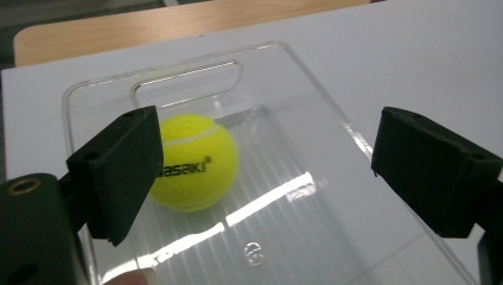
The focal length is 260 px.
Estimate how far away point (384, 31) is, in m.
0.367
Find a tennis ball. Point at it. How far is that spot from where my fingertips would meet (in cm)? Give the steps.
Where the fingertips would meet: at (262, 131), depth ≈ 10.8 cm
Tennis ball: at (196, 176), depth ≈ 15.1 cm
Ahead = object depth - fingertip depth = 15.1 - 10.8 = 4.3 cm
Right of the fingertips ≈ -3.7 cm
Down from the fingertips ≈ 2.4 cm
Total distance = √(ahead² + right² + down²) = √(4.3² + (-3.7)² + 2.4²) = 6.2 cm
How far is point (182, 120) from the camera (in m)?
0.158
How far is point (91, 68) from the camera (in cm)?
26.1
